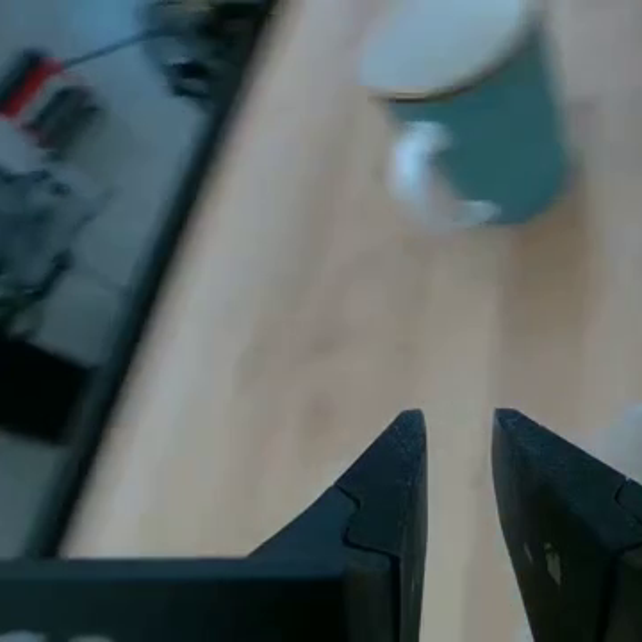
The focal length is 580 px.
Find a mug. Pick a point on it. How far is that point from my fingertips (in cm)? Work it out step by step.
Where the fingertips would meet: at (454, 428), depth ≈ 11.0 cm
Mug: at (457, 74), depth ≈ 26.2 cm
Ahead = object depth - fingertip depth = 26.2 - 11.0 = 15.2 cm
Right of the fingertips ≈ 1.6 cm
Down from the fingertips ≈ -13.4 cm
Straight-line distance = √(ahead² + right² + down²) = √(15.2² + 1.6² + (-13.4)²) = 20.3 cm
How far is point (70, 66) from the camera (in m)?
3.625
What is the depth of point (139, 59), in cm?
316.0
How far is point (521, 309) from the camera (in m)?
0.329
